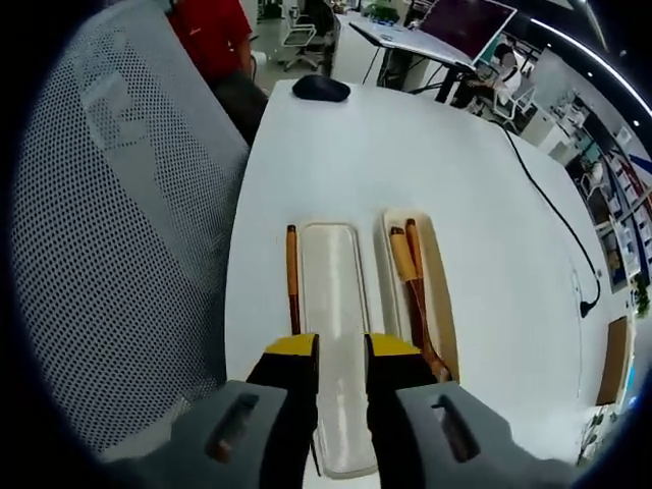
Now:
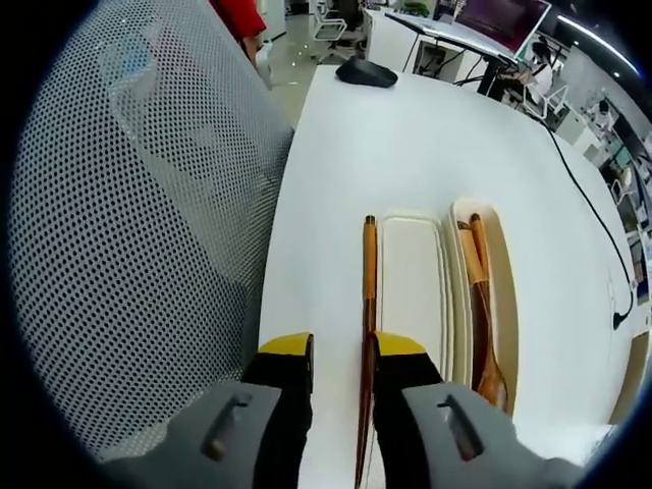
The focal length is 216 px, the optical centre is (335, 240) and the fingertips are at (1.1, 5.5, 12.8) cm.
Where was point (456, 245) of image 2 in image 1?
[386, 248]
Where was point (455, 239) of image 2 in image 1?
[385, 243]
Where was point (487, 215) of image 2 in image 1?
[421, 220]
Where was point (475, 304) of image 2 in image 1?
[407, 298]
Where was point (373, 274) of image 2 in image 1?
[294, 276]
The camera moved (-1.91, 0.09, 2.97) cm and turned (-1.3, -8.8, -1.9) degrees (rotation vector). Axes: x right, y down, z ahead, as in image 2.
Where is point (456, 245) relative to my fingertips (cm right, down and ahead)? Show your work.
In image 1: (386, 248)
Lens distortion: too large to triangulate
Estimated depth ~ 14.5 cm
Right of the camera ~ 9.1 cm
Down from the camera ~ 0.4 cm
From the fingertips = (right, down, depth) - fingertips = (9.1, 0.4, 14.5) - (1.1, 5.5, 12.8) = (8.0, -5.1, 1.7) cm
Between the fingers? no
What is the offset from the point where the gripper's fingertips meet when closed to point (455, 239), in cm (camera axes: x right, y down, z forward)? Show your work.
In image 1: (385, 243)
Lens distortion: too large to triangulate
Estimated depth ~ 14.6 cm
Right of the camera ~ 9.1 cm
Down from the camera ~ 0.0 cm
From the fingertips = (right, down, depth) - fingertips = (9.1, 0.0, 14.6) - (1.1, 5.5, 12.8) = (8.0, -5.5, 1.8) cm
Between the fingers? no
